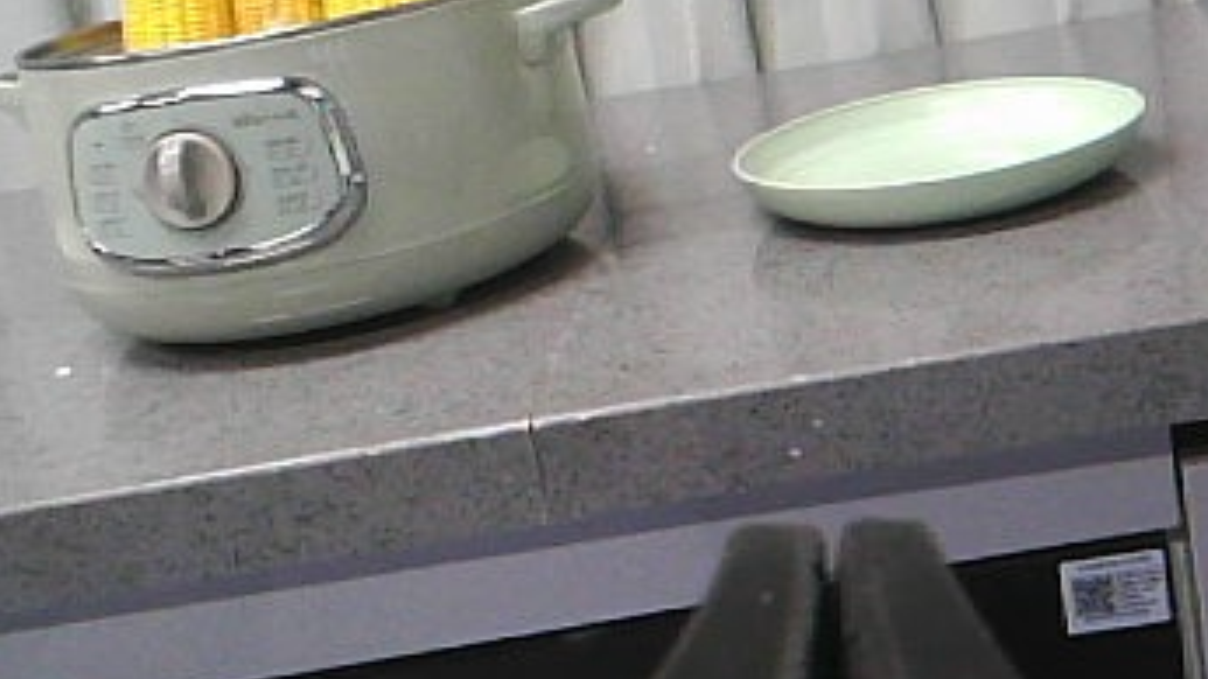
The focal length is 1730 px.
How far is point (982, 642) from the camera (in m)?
0.098
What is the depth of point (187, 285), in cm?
71.8
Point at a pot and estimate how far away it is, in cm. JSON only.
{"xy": [337, 169], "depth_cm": 70.9}
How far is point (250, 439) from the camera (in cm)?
65.0
